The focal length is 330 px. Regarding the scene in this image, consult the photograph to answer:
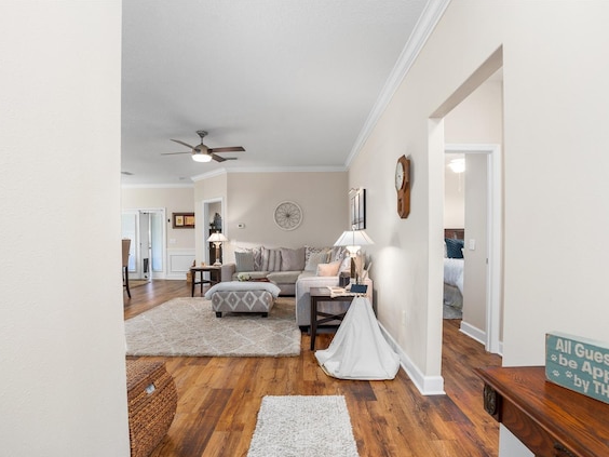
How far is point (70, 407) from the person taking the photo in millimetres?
874

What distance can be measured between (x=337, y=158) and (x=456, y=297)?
3.31 m

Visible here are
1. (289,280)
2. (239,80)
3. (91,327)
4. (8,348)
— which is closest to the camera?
(8,348)

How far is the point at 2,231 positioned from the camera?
26.3 inches

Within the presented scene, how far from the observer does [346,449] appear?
184 cm

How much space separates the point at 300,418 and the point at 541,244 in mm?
1737

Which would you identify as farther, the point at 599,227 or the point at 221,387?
the point at 221,387

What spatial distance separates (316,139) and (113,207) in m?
4.47

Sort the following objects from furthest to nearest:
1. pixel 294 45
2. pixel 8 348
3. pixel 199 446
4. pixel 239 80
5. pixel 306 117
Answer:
pixel 306 117
pixel 239 80
pixel 294 45
pixel 199 446
pixel 8 348

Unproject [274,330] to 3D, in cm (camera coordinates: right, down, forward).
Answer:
(-38, 129, 419)

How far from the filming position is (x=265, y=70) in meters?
3.01

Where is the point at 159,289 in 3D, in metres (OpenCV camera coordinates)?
(-3.36, 1.40, 7.68)

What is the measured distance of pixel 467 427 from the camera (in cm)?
208

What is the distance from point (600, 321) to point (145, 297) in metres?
7.02

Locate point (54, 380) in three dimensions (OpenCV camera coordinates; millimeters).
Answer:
(-614, 374, 816)

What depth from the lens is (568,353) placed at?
0.83 m

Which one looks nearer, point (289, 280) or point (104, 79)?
point (104, 79)

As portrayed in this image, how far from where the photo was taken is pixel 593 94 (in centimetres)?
104

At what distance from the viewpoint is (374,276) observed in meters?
4.32

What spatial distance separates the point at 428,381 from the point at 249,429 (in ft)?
4.44

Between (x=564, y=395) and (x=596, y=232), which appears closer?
(x=564, y=395)

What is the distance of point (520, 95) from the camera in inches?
54.6

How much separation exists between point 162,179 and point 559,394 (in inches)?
360
